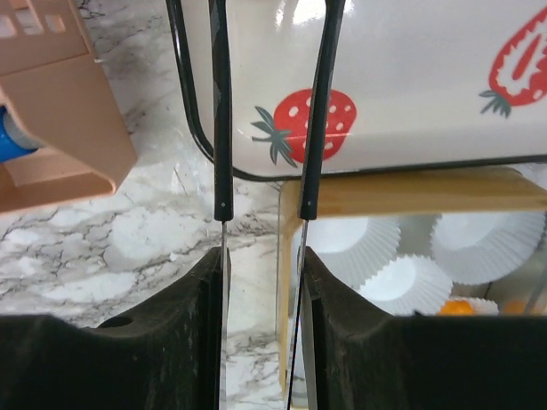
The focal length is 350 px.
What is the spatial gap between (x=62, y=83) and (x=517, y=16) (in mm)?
242

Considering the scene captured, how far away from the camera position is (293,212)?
0.204 m

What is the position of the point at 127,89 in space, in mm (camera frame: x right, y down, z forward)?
(-86, -68, 205)

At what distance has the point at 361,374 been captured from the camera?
35 mm

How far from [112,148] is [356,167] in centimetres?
14.4

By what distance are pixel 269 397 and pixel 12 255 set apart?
271 mm

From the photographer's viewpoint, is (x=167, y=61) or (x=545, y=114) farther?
(x=545, y=114)

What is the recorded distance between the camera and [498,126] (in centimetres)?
22.5

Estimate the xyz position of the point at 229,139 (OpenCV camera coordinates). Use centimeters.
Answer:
(-1.5, -2.2, 11.8)

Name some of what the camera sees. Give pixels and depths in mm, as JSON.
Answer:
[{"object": "white paper cup", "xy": [489, 241], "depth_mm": 264}, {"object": "peach plastic organiser", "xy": [53, 124], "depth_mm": 143}, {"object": "wooden-edged box", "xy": [418, 193], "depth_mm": 207}]

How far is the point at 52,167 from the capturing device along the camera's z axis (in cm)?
22.2

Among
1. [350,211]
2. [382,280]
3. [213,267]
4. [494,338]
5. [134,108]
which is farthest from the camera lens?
[382,280]

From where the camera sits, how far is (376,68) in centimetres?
20.4

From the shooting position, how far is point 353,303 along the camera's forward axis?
8.2cm

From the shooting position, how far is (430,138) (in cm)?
22.5

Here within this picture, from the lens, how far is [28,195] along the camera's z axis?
0.212 metres

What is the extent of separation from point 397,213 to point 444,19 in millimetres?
113

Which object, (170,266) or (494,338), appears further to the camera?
(170,266)
